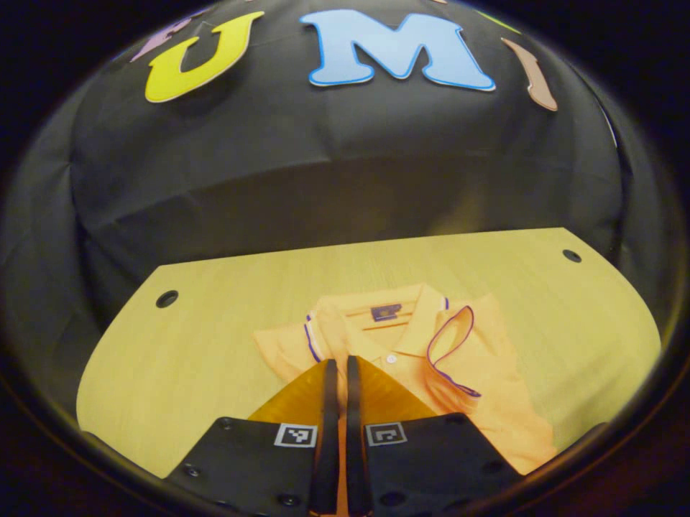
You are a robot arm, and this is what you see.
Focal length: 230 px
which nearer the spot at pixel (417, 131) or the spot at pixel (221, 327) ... The spot at pixel (221, 327).
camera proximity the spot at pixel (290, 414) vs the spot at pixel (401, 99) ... The spot at pixel (290, 414).
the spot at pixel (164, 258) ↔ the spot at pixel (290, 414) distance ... 632 millimeters.
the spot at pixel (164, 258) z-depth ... 489 millimeters.
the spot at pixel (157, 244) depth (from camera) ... 467 millimeters.
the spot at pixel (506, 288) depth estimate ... 295 millimeters.
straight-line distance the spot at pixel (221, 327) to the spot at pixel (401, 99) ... 540 millimeters.
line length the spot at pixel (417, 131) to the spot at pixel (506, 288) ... 346 millimeters.
